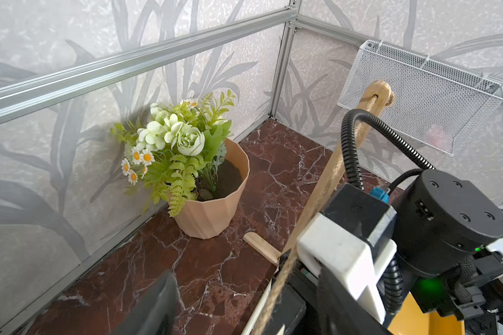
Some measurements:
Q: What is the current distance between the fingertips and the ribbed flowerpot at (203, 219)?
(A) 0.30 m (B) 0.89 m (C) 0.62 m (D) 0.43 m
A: D
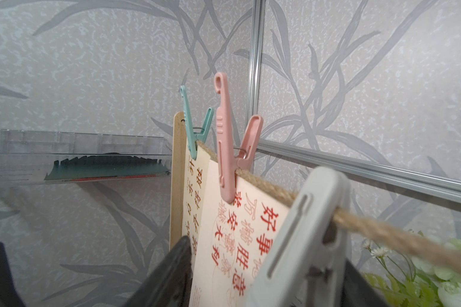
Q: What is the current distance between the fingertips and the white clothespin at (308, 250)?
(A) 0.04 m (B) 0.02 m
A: A
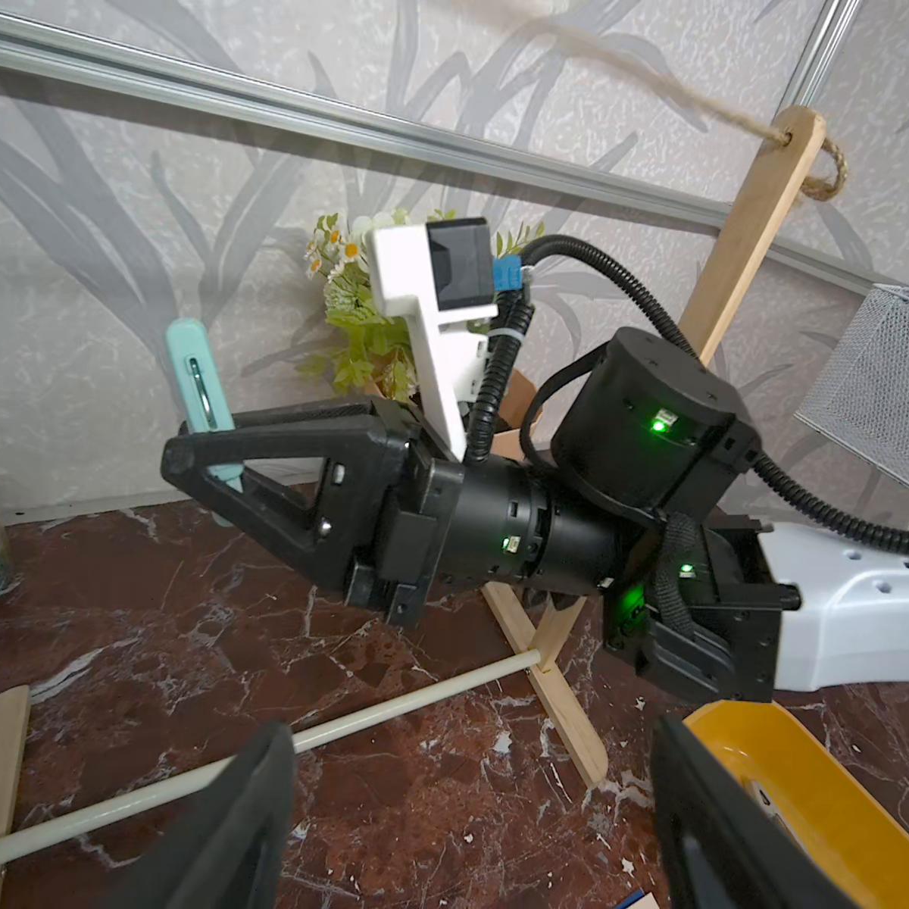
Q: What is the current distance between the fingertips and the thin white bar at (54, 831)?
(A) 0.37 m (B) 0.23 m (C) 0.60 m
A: A
